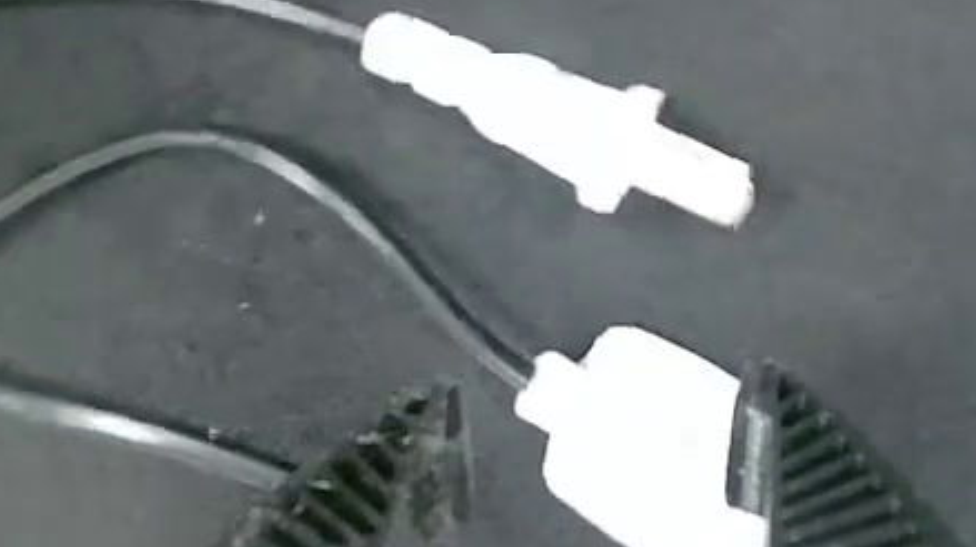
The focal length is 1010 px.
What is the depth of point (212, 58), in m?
0.148
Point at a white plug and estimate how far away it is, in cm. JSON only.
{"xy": [596, 134], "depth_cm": 14.7}
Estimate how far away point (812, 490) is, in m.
0.105
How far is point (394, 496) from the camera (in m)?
0.106
